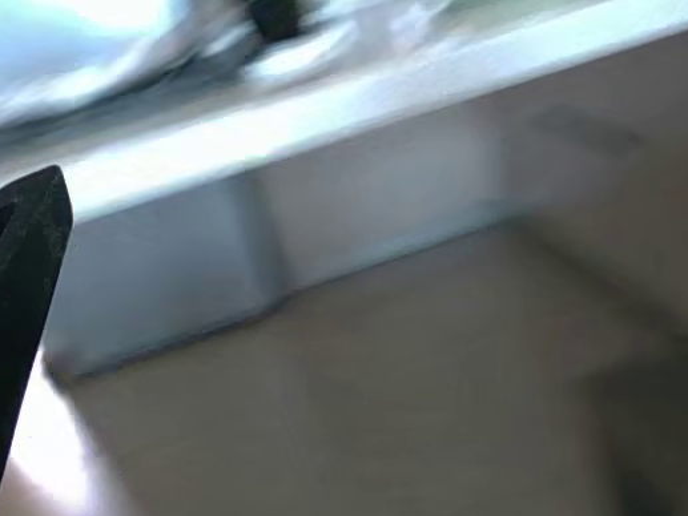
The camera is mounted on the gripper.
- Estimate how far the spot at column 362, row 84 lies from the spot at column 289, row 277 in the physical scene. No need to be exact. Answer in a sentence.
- From the spot at column 289, row 277 to the spot at column 362, row 84 it is 190 cm.
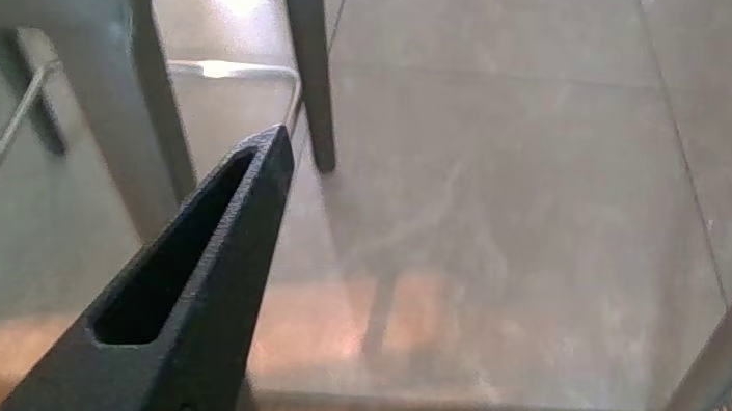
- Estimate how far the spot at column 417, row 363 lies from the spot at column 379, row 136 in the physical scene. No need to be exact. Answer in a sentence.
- From the spot at column 379, row 136 to the spot at column 417, row 363 it is 38 cm.
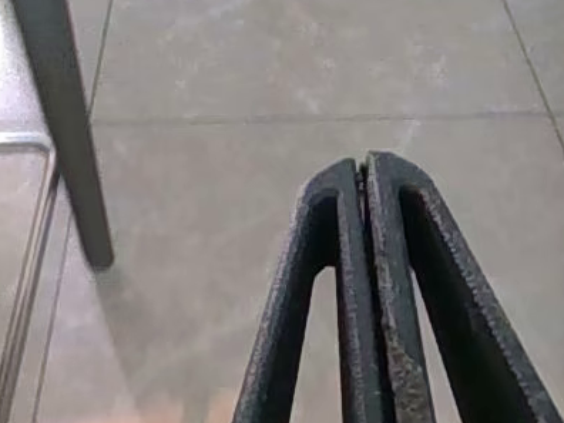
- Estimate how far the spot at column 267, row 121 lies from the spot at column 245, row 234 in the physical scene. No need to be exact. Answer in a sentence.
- From the spot at column 245, row 234 to the spot at column 267, row 121 it is 20 cm.
